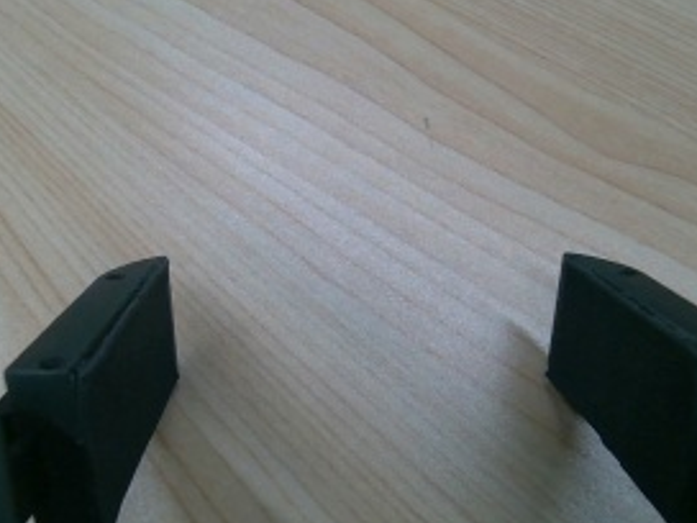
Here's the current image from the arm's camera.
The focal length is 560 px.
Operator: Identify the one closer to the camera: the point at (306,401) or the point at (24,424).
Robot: the point at (24,424)
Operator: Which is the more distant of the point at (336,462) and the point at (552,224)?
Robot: the point at (552,224)
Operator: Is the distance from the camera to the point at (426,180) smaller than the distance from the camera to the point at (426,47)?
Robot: yes
